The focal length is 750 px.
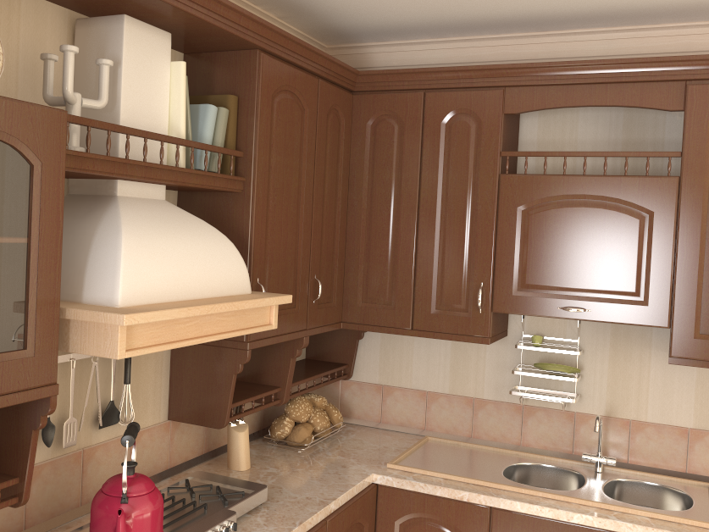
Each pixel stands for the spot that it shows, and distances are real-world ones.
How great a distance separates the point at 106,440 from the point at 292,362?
0.76 metres

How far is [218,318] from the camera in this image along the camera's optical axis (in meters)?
2.02

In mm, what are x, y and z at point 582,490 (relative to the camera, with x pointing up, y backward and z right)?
(-764, -2581, 774)

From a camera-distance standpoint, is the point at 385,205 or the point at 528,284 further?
the point at 385,205

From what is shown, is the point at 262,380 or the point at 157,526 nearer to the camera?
the point at 157,526

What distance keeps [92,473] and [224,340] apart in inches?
21.6

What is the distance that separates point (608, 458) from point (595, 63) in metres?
1.42

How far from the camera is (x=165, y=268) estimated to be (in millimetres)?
1887

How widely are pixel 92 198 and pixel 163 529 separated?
88 centimetres

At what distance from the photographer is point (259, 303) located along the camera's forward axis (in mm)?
2117

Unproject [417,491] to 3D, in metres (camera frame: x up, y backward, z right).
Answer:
(-0.77, -2.60, 0.21)

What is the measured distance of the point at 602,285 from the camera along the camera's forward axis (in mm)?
2623

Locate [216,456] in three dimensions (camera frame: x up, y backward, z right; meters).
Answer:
(-0.69, -2.75, -0.50)

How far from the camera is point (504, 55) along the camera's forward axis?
9.92ft

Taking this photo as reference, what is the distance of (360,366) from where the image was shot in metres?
3.33

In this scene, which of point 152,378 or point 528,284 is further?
point 528,284

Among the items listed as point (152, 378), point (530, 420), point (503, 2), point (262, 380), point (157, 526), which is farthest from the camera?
point (530, 420)

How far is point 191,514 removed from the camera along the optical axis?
2.07 m

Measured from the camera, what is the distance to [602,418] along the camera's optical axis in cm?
277

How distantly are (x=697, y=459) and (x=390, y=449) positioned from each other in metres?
1.13

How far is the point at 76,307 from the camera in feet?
5.56

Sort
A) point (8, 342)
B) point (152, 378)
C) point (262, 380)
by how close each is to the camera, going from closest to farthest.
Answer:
point (8, 342) → point (152, 378) → point (262, 380)

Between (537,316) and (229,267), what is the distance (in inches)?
46.4
